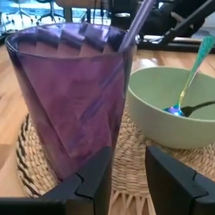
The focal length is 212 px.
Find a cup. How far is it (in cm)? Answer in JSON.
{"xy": [73, 98], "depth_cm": 13.8}
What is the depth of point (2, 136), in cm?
31.4
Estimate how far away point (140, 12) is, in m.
0.138
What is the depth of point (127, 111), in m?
0.382
